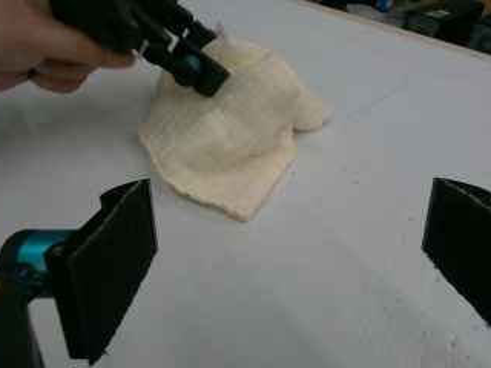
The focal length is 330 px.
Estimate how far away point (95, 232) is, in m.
0.071
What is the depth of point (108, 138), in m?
0.273
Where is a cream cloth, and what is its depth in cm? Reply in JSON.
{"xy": [217, 140], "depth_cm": 22.4}
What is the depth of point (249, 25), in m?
0.477
